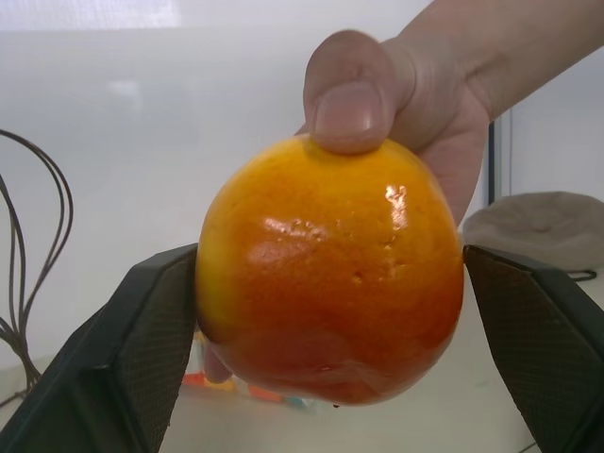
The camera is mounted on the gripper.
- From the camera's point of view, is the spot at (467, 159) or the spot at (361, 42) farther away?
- the spot at (467, 159)
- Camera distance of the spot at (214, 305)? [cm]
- 8.3 cm
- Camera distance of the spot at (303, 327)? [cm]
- 7.7 cm
